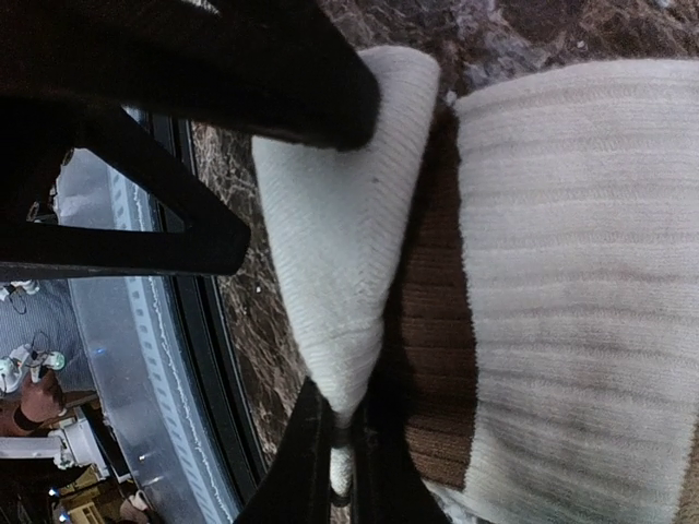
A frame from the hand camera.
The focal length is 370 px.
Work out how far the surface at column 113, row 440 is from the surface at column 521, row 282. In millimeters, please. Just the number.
782

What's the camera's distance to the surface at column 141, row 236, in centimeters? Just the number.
7.9

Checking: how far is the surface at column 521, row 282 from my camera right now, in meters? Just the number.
0.058

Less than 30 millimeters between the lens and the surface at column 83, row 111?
no

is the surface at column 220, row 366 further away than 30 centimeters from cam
no

